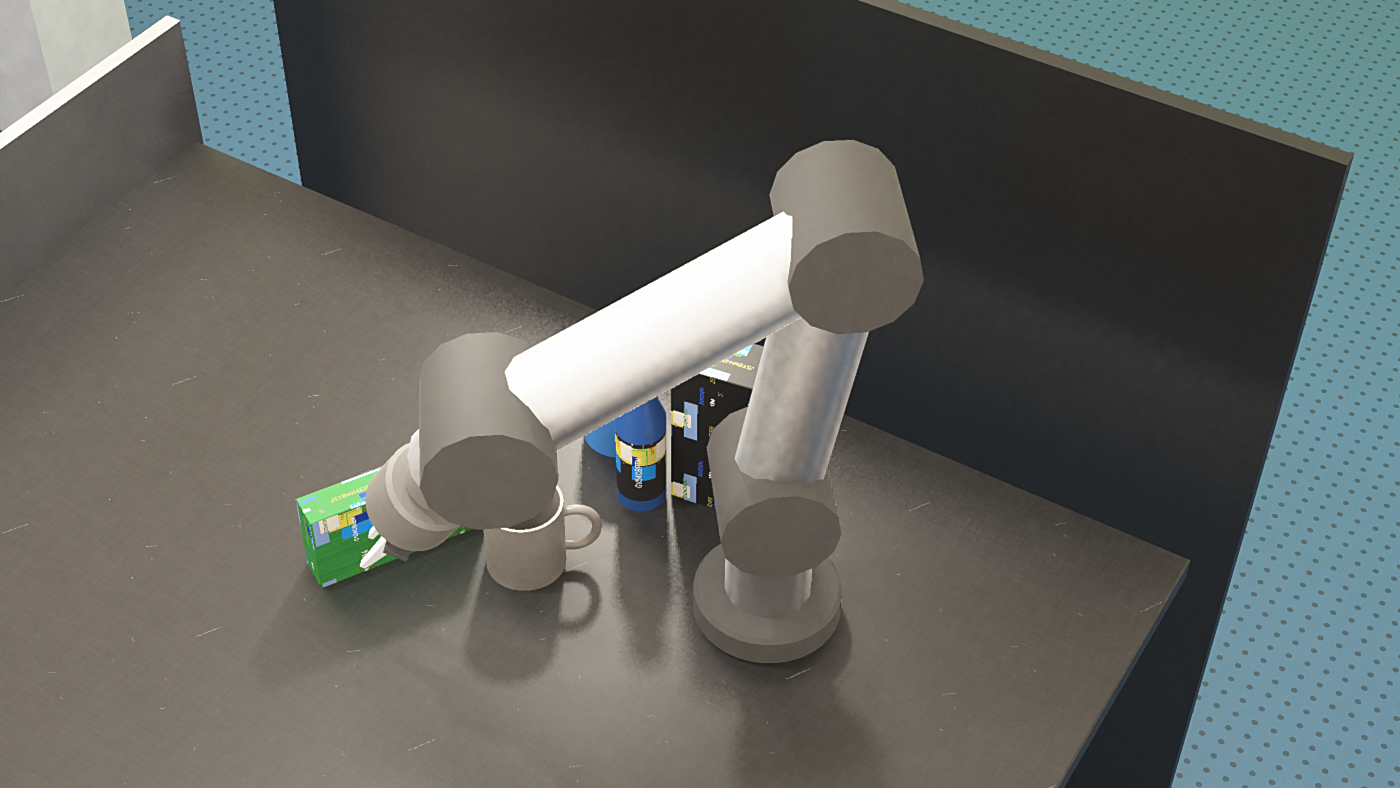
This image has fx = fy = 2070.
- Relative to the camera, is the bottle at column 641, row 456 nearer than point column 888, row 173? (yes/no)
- no
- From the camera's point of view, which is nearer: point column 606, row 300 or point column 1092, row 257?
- point column 1092, row 257
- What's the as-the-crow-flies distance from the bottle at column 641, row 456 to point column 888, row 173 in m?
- 0.48 m
